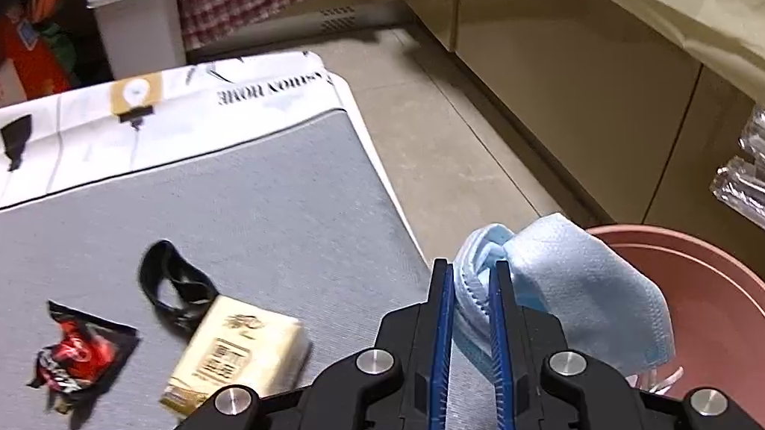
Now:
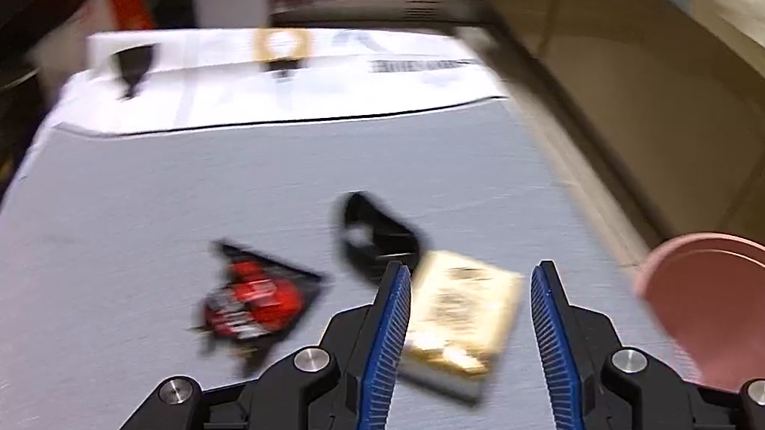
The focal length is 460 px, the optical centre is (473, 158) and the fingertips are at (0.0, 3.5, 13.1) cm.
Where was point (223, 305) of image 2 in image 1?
[48, 363]
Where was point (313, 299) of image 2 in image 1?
[131, 352]
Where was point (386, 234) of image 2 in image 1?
[185, 282]
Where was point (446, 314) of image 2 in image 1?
[214, 366]
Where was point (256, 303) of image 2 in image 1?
[72, 360]
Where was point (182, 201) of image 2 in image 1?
[42, 265]
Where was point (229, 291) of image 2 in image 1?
[52, 350]
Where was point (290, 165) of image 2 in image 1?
[130, 217]
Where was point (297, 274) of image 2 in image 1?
[111, 328]
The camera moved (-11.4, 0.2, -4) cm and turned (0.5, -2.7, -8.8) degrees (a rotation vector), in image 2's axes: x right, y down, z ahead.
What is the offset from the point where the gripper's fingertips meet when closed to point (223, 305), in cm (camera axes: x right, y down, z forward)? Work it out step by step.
Match in image 1: (48, 363)
Lens distortion: too large to triangulate
Depth: about 20.4 cm
Right of the camera: about -12.9 cm
Down from the camera: about 7.6 cm
From the fingertips = (right, down, depth) - fingertips = (-12.9, 7.6, 20.4) - (0.0, 3.5, 13.1) = (-12.9, 4.1, 7.3) cm
If I closed now, would that point be between the fingertips? no
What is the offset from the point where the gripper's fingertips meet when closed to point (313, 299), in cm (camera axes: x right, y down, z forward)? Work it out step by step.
Match in image 1: (131, 352)
Lens distortion: too large to triangulate
Depth: about 24.4 cm
Right of the camera: about -9.1 cm
Down from the camera: about 8.1 cm
From the fingertips = (right, down, depth) - fingertips = (-9.1, 8.1, 24.4) - (0.0, 3.5, 13.1) = (-9.1, 4.6, 11.3) cm
If I closed now, would that point be between the fingertips? no
